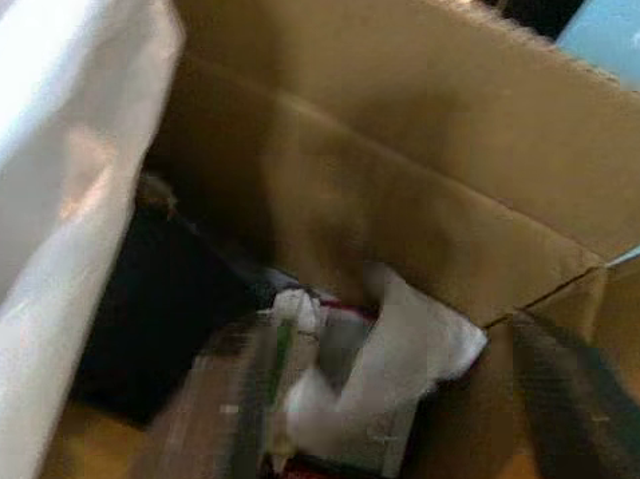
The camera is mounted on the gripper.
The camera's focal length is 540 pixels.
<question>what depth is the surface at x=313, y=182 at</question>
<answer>Maybe 28.5 centimeters.</answer>
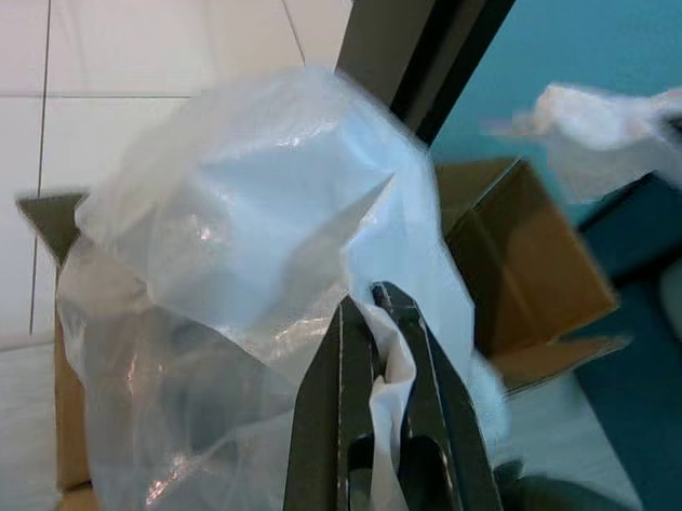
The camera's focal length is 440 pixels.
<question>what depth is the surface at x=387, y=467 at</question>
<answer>Maybe 6.4 centimeters.</answer>
